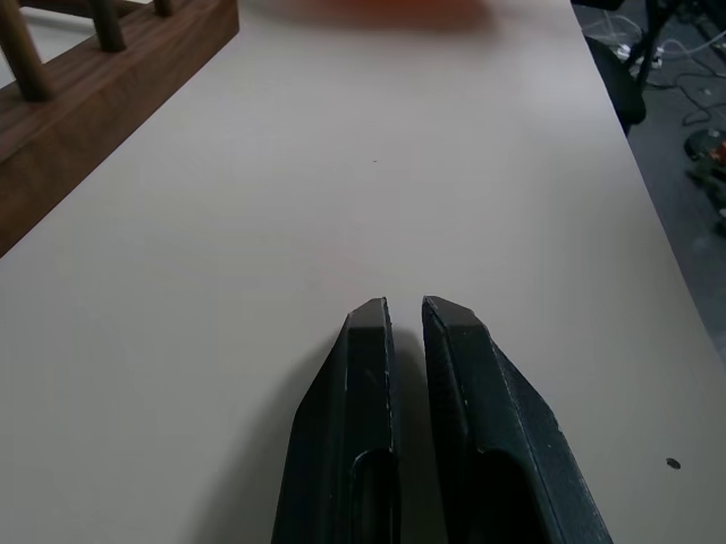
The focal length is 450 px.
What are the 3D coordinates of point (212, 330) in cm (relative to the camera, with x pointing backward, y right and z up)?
(-10.2, -3.5, -1.3)

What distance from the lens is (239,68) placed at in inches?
7.54

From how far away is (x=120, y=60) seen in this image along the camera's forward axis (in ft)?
0.471

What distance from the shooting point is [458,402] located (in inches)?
2.58

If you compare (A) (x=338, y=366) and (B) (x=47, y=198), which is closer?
(A) (x=338, y=366)

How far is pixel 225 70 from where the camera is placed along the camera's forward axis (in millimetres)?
188

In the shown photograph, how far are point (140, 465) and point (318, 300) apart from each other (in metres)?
0.051

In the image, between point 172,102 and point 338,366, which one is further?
point 172,102

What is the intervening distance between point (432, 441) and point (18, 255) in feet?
0.360

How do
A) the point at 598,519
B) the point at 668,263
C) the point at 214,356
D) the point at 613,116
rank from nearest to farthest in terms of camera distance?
the point at 598,519
the point at 214,356
the point at 668,263
the point at 613,116

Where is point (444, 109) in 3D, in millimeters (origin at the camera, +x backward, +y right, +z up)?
(-187, 33, 69)

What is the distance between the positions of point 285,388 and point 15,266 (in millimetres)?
76

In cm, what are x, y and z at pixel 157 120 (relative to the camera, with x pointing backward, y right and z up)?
(-15.7, -7.3, 5.4)

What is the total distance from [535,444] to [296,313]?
6.3cm

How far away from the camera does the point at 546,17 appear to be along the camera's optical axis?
0.955ft

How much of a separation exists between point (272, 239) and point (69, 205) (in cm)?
5.8

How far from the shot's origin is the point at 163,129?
0.154 metres

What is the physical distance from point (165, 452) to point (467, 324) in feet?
0.200

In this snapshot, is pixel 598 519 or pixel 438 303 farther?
pixel 438 303

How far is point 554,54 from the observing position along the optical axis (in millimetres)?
248

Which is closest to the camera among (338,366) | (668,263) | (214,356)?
(338,366)

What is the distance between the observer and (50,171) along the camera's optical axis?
0.385ft

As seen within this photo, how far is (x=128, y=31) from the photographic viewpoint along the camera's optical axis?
0.518 feet
